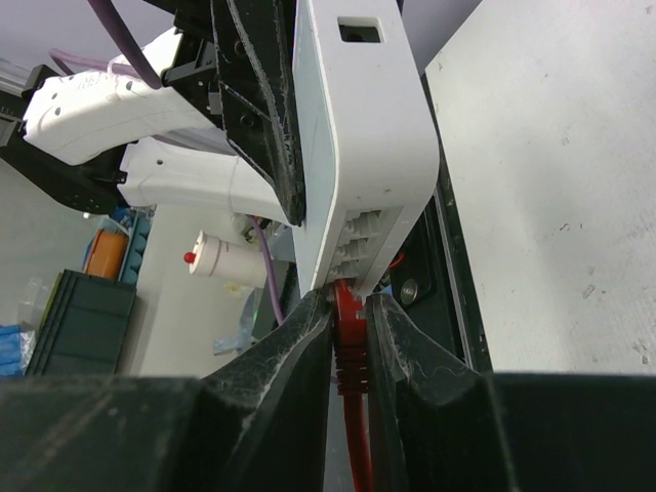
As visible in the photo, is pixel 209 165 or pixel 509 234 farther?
pixel 209 165

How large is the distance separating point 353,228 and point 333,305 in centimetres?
3.0

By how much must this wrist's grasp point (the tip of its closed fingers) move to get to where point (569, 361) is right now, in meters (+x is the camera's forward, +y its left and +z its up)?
(0.181, -0.179, -0.071)

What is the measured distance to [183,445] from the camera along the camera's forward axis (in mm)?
31

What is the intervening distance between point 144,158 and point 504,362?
1.314 feet

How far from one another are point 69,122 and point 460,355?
0.407 metres

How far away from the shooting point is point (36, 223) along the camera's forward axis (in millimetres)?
2516

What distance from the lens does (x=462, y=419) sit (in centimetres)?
3.6

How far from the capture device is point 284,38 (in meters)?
0.151

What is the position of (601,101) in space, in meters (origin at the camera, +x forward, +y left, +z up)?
(0.366, -0.236, 0.125)

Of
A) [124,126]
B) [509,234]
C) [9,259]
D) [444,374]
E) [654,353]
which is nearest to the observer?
[444,374]

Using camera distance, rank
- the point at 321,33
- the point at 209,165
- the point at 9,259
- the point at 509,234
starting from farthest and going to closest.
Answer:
the point at 9,259
the point at 209,165
the point at 509,234
the point at 321,33

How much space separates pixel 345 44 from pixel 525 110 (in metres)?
0.410

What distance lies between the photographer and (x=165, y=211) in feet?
9.023

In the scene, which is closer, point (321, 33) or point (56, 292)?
point (321, 33)

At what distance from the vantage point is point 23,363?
2.035 m

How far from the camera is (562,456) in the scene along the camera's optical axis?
2.9 centimetres

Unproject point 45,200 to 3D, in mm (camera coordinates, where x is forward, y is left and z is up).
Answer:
(2607, 1592, 258)

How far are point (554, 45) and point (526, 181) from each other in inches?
5.77

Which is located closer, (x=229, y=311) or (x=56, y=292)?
(x=56, y=292)

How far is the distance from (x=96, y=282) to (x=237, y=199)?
2.121 meters

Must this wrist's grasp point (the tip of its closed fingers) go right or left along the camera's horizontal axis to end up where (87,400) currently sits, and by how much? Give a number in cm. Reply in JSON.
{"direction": "left", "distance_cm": 2.4}

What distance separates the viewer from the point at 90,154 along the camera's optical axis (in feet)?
1.364

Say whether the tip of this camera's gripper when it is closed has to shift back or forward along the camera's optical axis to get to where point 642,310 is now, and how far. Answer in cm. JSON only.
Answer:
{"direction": "forward", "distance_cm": 14.3}

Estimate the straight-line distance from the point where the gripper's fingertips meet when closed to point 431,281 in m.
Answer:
0.361

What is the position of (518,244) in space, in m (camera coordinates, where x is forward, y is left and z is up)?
(0.406, -0.179, 0.001)

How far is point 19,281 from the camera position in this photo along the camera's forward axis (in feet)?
7.632
